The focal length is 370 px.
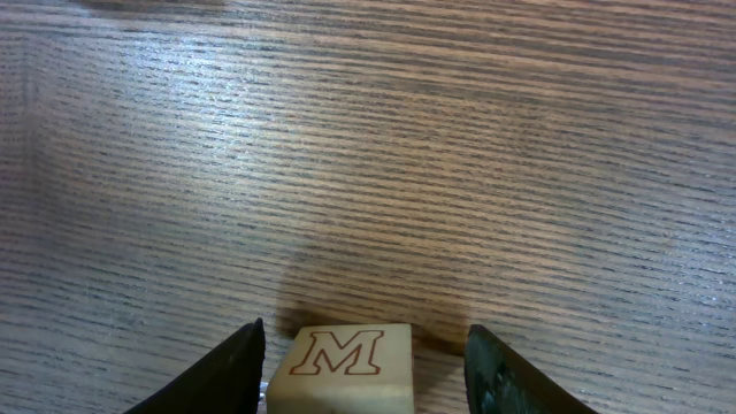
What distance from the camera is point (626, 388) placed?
0.322 feet

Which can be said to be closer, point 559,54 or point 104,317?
point 559,54

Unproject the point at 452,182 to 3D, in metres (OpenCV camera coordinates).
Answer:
(0.023, -0.006, 0.096)

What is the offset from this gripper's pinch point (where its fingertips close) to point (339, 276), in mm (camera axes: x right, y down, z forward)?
(-7, -16, 8)

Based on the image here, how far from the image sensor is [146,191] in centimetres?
10.5

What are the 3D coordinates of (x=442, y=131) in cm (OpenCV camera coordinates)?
(2.0, -1.9, 9.4)

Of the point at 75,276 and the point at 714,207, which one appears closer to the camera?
the point at 714,207

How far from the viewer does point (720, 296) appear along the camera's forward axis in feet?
0.304

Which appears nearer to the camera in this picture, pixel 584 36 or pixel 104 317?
pixel 584 36

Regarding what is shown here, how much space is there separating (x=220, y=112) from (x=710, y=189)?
0.125 meters

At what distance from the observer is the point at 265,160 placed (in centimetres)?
10.0

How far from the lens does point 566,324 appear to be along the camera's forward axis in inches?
3.84

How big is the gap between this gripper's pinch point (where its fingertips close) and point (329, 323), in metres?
0.014

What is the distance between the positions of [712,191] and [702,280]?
0.073 ft

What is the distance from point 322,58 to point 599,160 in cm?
7.4

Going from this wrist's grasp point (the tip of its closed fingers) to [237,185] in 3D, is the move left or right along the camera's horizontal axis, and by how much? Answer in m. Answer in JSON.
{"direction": "left", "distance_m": 0.035}

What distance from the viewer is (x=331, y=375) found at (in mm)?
79

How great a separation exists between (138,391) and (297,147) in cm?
9.1

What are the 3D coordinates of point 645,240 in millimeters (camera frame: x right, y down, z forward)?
(71, 9, 93)

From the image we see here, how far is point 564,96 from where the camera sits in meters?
0.090

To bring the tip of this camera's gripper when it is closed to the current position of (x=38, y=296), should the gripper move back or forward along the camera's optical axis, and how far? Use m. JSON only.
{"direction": "forward", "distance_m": 0.019}

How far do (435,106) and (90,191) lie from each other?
100mm

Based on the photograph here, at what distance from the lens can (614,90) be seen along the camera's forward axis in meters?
0.089

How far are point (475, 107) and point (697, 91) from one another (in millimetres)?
51

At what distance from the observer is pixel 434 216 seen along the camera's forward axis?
9.7 cm
